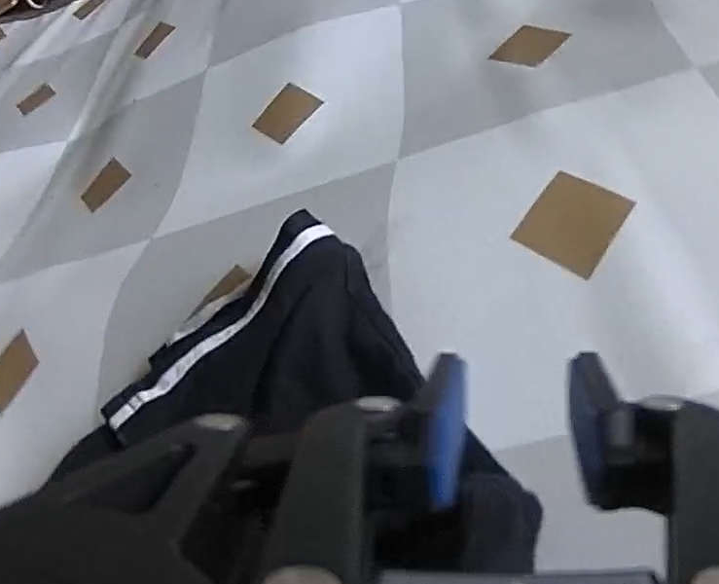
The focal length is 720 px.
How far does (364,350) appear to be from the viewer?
0.30 metres

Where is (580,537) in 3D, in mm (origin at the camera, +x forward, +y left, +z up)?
(233, -73, -87)

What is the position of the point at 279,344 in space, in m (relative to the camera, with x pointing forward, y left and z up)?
(0.299, 0.033, -0.022)

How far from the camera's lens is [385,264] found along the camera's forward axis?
336mm

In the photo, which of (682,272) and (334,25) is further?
(334,25)

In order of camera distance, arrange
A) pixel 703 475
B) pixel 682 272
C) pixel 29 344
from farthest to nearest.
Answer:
pixel 29 344
pixel 682 272
pixel 703 475

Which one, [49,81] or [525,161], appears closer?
[525,161]

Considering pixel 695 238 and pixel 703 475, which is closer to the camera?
pixel 703 475

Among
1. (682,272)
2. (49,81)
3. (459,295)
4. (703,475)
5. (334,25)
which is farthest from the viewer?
(49,81)

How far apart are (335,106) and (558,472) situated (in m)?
0.31

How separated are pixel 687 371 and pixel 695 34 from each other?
0.23 meters

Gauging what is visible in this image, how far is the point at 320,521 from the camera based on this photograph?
0.07 metres

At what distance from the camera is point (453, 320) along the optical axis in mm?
305

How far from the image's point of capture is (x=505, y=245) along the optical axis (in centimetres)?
31.4

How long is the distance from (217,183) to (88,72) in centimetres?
33.7

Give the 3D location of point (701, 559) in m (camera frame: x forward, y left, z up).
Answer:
(0.059, -0.030, -0.026)

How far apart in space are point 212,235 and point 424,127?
5.58 inches

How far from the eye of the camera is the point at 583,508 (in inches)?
9.39

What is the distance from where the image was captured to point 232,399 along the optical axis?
286 mm

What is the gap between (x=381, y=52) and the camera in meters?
0.49

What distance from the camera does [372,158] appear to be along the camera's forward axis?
1.380 feet

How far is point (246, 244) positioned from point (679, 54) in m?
0.27

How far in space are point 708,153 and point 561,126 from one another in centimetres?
8.0
